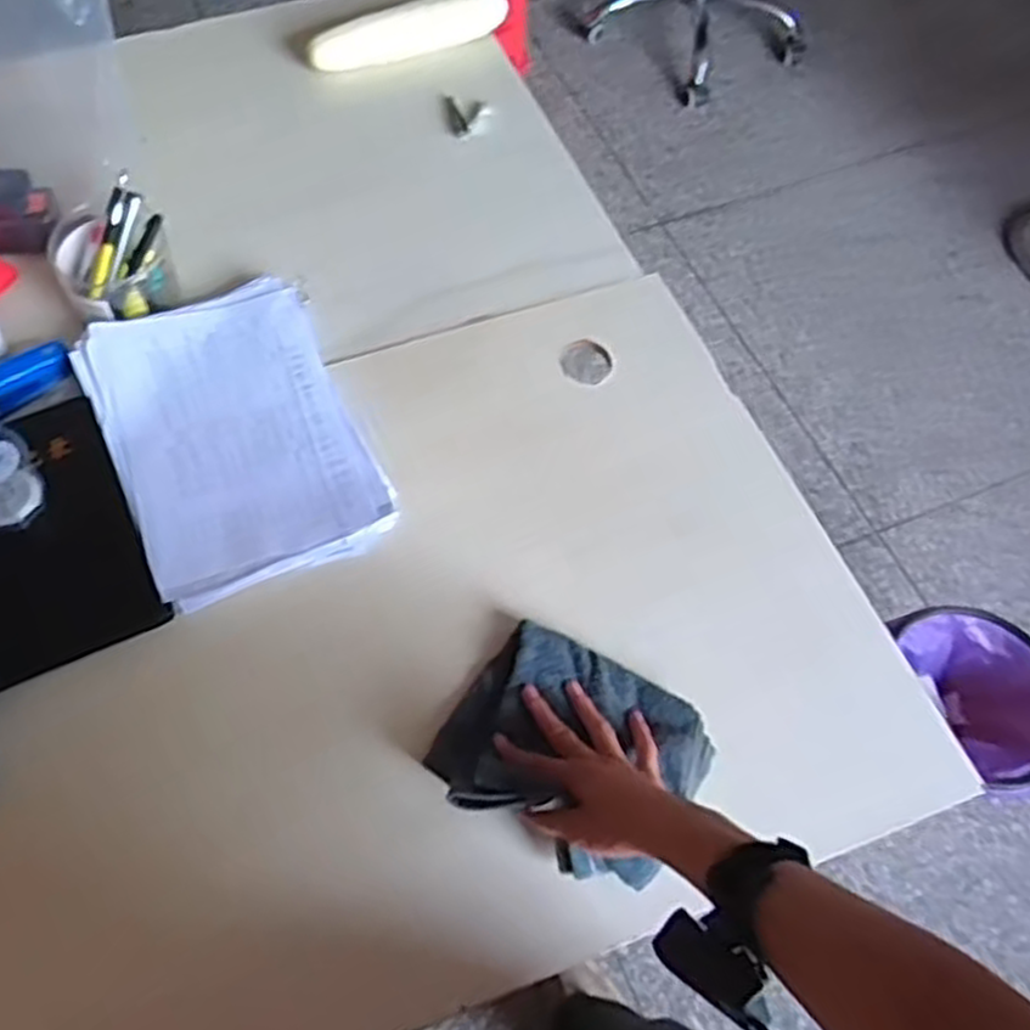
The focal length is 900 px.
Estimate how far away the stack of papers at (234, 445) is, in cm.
87.8
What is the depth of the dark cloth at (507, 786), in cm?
72.4
